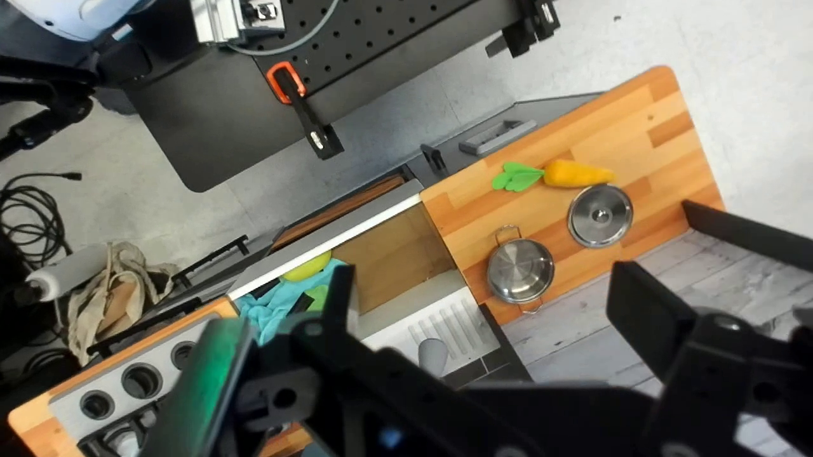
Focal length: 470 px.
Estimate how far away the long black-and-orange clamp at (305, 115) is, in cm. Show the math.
Real size ≈ 10.8 cm
Edges: (273, 65), (332, 156)
Size in pixels = √((332 - 273)² + (156 - 65)²) = 108 px
Depth = focal length × real size / size in pixels = 470 × 10.8 / 108 = 47.0 cm
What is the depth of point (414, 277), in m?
0.812
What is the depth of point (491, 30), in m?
0.491
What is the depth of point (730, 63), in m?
1.217
